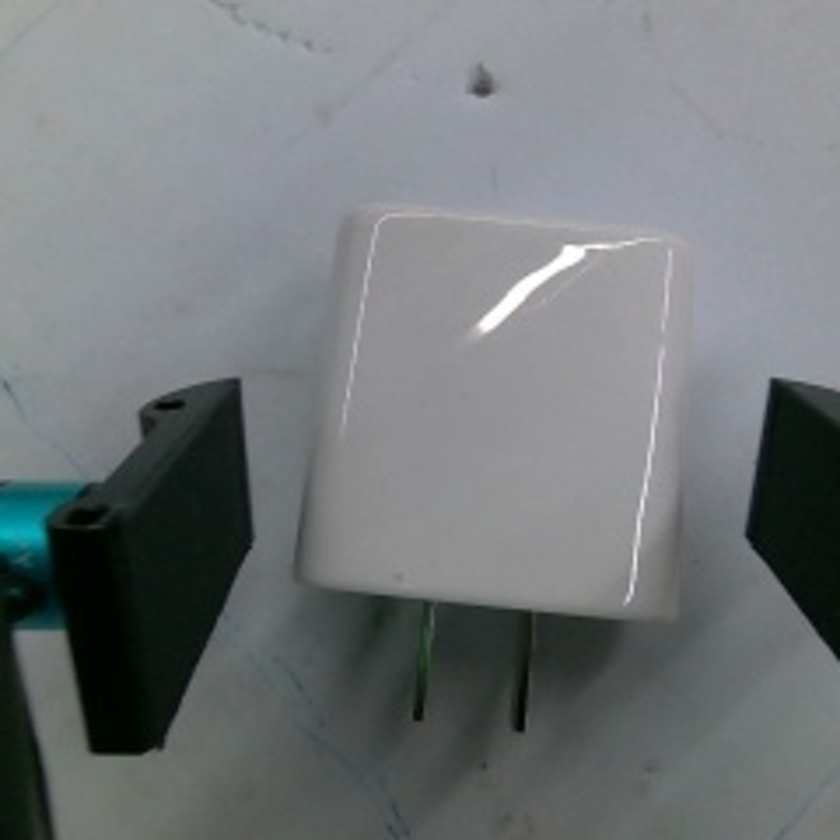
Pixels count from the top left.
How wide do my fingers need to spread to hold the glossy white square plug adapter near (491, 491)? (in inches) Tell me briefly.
The glossy white square plug adapter near (491, 491) is approximately 1.7in in width.
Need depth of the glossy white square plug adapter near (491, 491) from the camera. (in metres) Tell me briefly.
The z-distance from the camera to the glossy white square plug adapter near (491, 491) is 0.093m.
